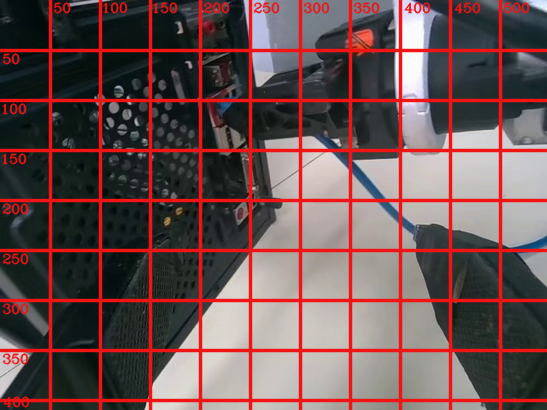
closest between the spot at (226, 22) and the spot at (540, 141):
the spot at (540, 141)
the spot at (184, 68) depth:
183 millimeters
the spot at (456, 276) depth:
77 millimeters
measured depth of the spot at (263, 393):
187 millimeters
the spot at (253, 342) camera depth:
214 millimeters
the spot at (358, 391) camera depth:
179 millimeters
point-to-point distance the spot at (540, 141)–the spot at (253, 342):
183 millimeters
